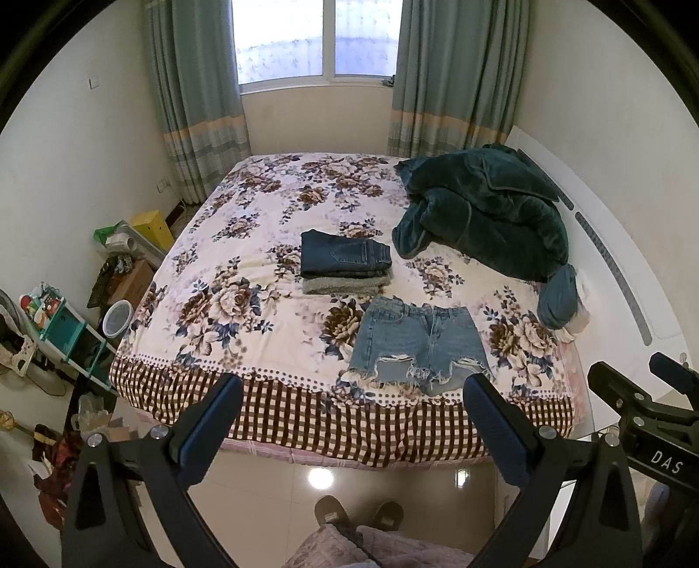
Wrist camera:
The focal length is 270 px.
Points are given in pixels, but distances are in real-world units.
How far is the spot at pixel x=131, y=255 from the spot at pixel x=474, y=263? Roughly is fine. -> 1459 mm
In this picture, how far from the camera is the grey folded garment? Roughly is fine. It may not be in the frame, in which case answer N/A. -> 656 mm
Find the real distance, not the image one, between the spot at pixel x=364, y=484 and the dark green plush blanket at pixel x=485, y=210. Roughly is fine. It may not be in the frame, in which case answer N/A. -> 911 mm
Where in the image do you see a floral bed, and how far from the camera (in mm)? It may not be in the frame, in which case answer N/A. -> x=245, y=306, 641 mm
Please tell me whether the spot at pixel x=144, y=159 or the spot at pixel x=416, y=220 is farther from the camera. -> the spot at pixel x=144, y=159
